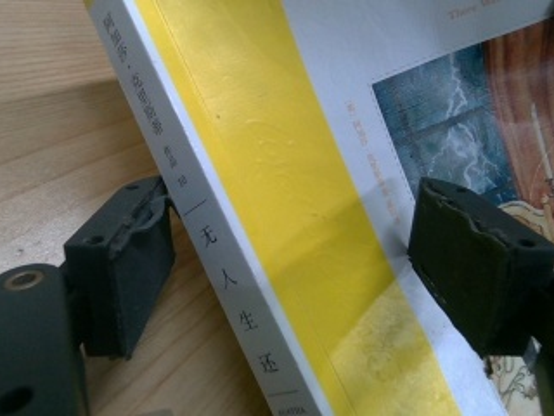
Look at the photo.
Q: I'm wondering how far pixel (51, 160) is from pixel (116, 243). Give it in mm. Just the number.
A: 64
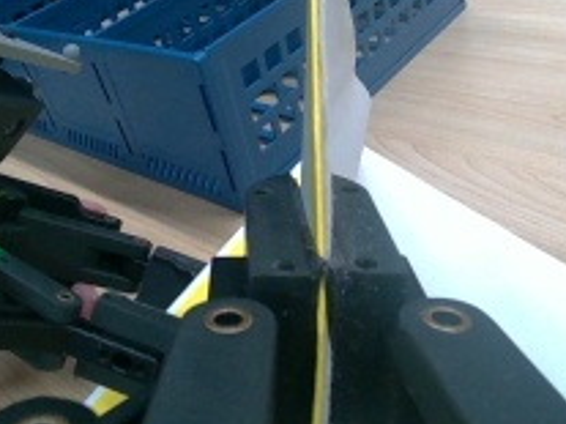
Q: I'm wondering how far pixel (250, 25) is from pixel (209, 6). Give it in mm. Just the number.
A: 103
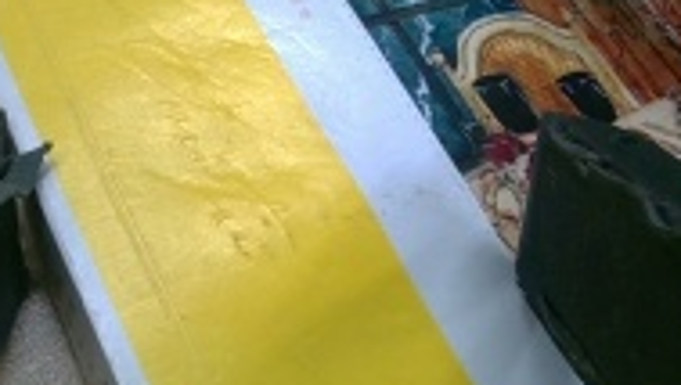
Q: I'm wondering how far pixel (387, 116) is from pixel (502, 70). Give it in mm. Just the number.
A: 22
